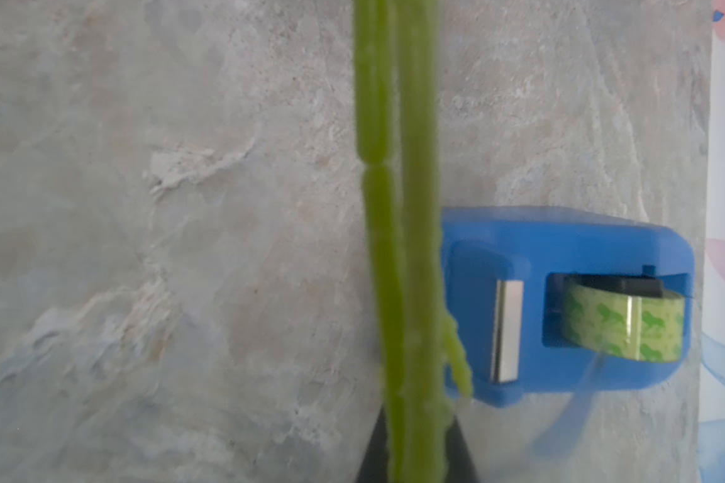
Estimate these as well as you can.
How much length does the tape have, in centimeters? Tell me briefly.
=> The overall length of the tape works out to 3.7 cm.
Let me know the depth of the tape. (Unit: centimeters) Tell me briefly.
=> The camera sees the tape at a depth of 13.2 cm.
